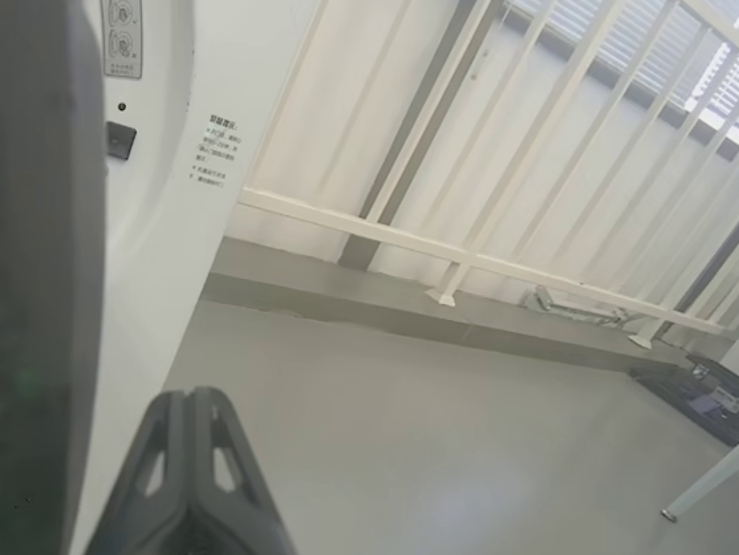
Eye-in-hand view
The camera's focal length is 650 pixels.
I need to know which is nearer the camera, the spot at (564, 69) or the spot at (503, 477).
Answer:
Closer: the spot at (503, 477)
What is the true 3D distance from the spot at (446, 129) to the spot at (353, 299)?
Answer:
My estimate is 0.40 metres.
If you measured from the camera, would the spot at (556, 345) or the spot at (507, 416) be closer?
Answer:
The spot at (507, 416) is in front.
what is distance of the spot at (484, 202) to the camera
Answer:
It's about 1.60 metres away.
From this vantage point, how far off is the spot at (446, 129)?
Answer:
The depth is 1.46 metres.
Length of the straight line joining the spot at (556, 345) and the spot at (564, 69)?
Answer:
It's about 0.62 metres.
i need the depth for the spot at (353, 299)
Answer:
Its depth is about 1.43 metres.
